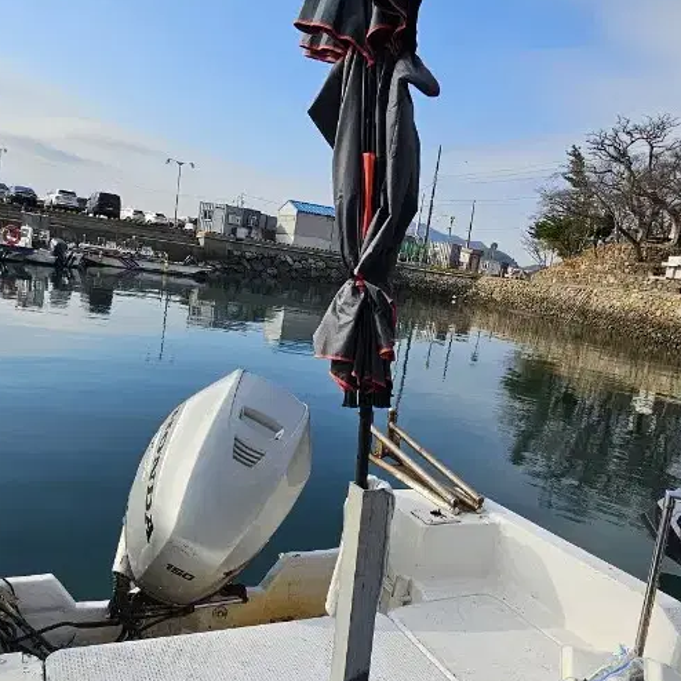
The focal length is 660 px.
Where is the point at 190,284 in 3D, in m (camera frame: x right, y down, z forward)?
(-9.40, -3.46, 40.79)

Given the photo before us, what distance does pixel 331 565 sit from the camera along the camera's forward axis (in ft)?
14.6

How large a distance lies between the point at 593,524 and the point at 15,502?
7.71m

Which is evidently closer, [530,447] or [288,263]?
[530,447]

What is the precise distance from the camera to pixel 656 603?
3201mm

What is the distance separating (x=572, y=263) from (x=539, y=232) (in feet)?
21.1

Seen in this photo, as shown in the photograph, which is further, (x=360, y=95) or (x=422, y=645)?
(x=422, y=645)

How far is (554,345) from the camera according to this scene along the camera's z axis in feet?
101

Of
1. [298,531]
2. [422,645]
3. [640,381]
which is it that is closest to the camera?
[422,645]

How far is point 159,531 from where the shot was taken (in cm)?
358

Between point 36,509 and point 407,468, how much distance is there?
479 centimetres

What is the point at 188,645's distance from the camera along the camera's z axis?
2.77 meters

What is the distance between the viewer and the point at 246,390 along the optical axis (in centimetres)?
404

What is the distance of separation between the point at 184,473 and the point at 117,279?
3699cm

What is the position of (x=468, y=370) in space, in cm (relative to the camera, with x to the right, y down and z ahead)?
(408, 99, 2189)

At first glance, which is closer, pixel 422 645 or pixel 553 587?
pixel 422 645

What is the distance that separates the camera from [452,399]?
17.1 m

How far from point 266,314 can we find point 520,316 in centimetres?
2017

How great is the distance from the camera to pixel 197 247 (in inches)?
2002

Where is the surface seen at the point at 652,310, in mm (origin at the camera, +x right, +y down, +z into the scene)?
(15836, -1468, 35243)

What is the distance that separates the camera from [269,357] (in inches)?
760

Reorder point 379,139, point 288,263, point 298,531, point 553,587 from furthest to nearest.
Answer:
point 288,263, point 298,531, point 553,587, point 379,139

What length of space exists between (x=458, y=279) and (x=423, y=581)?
50078 mm
